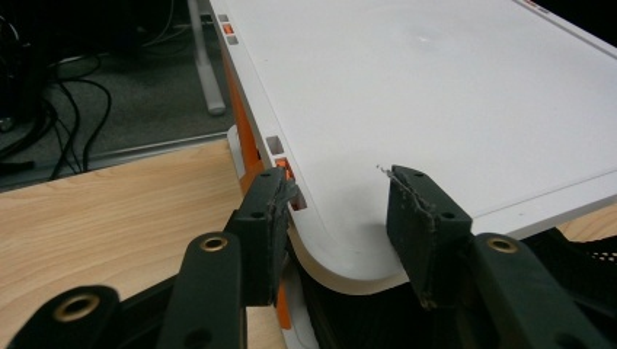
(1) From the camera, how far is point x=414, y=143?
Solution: 13.3 centimeters.
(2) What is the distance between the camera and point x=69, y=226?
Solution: 28.0 centimeters.
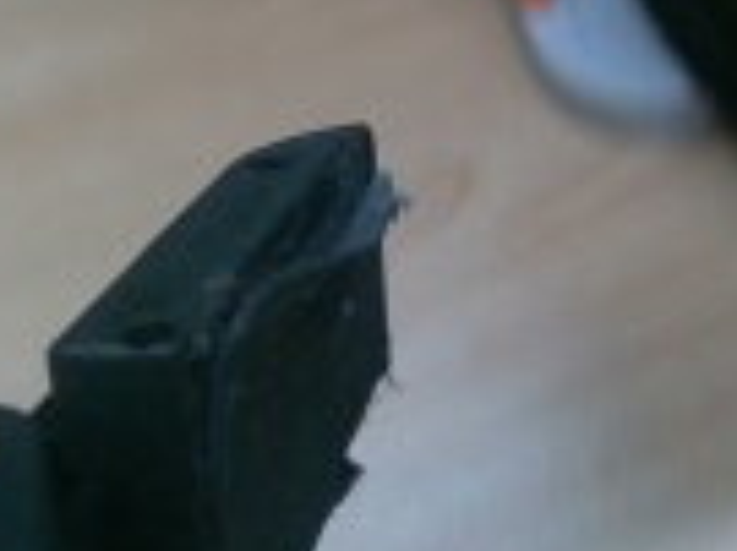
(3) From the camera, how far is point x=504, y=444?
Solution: 19.4 centimeters.
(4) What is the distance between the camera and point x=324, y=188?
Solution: 8.8 centimeters.
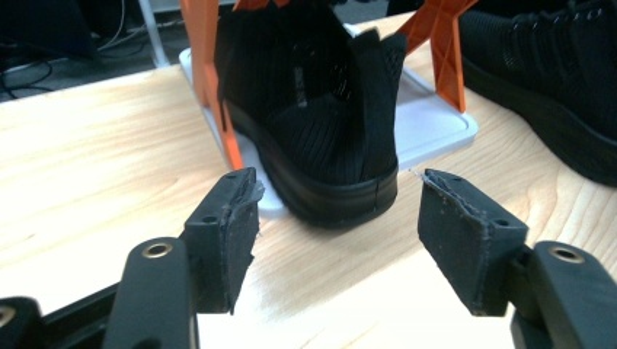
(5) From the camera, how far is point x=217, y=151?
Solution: 28.2 centimeters.
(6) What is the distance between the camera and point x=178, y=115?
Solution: 31.1 centimeters.
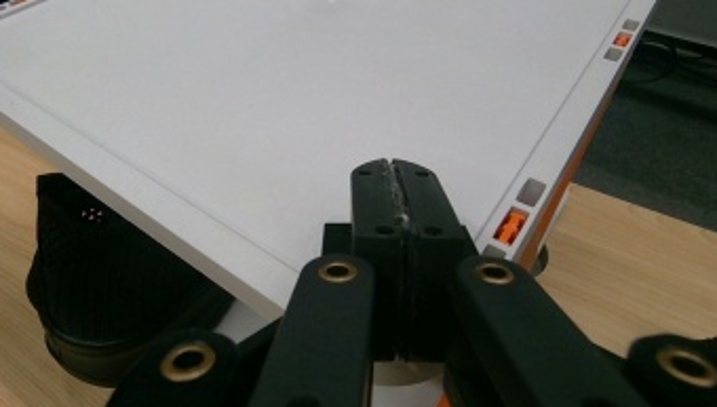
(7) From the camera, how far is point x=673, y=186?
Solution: 134.6 centimeters.
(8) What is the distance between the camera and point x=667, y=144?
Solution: 146.4 centimeters.
